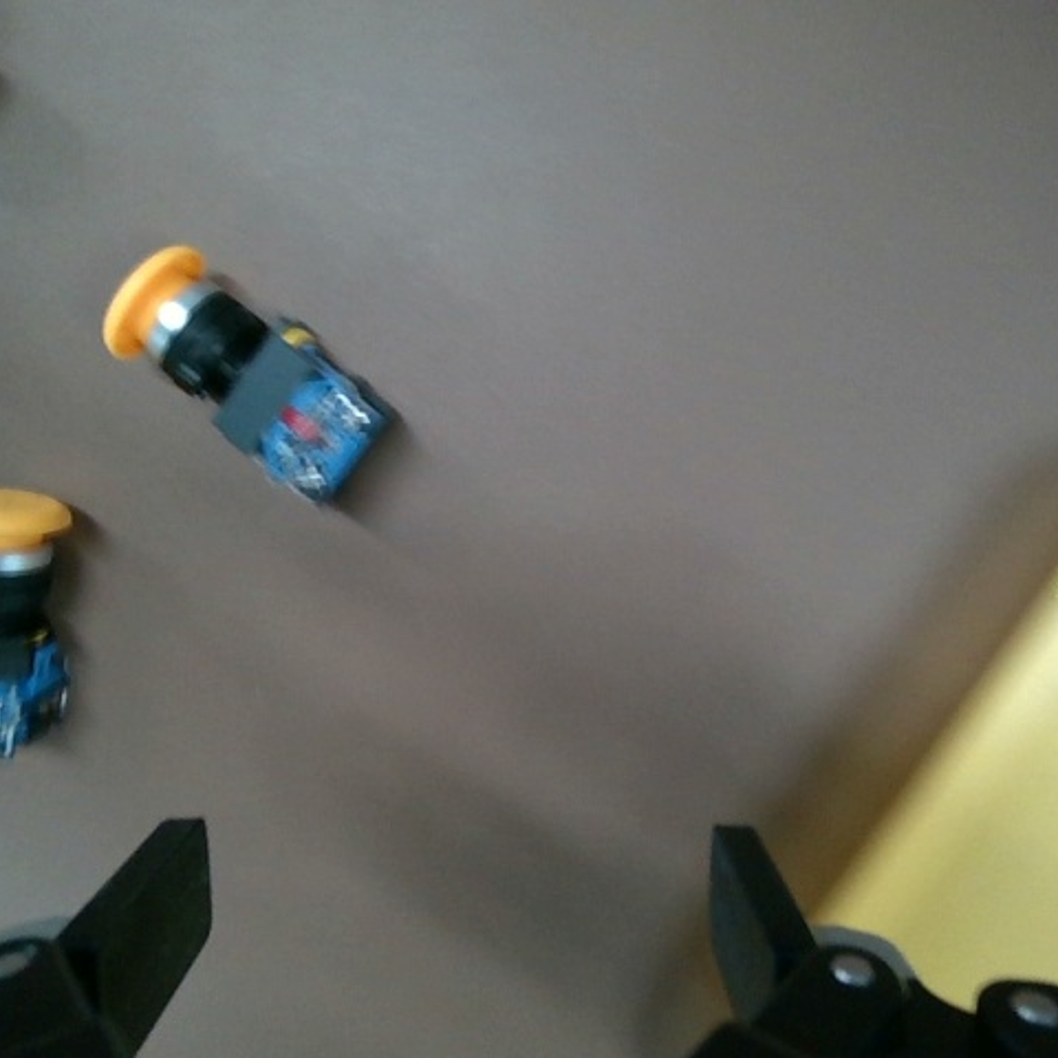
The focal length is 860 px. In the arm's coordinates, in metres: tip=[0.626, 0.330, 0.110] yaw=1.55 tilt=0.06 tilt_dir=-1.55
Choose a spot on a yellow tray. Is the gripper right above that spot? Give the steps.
Yellow tray: at (1050, 849)
Where the gripper would land: (507, 675)
Gap right in the image ≈ 0.176 m
Gap up in the image ≈ -0.057 m
Image right, in the arm's axes = (cos(yaw), sin(yaw)) = (cos(1.55), sin(1.55)) = (0.021, 1.000)
Image up, in the arm's axes = (-sin(yaw), cos(yaw)) = (-1.000, 0.021)
Move = gap right × image right + gap up × image up = 0.176 × (0.021, 1.000) + (-0.057) × (-1.000, 0.021) = (0.061, 0.175) m
New position = tip + move = (0.626, 0.330) + (0.061, 0.175) = (0.687, 0.505) m
Distance to move = √(0.061² + 0.175²) = 0.185 m
Lined up (within 0.02 m)? 0.185 ≥ 0.02, so no
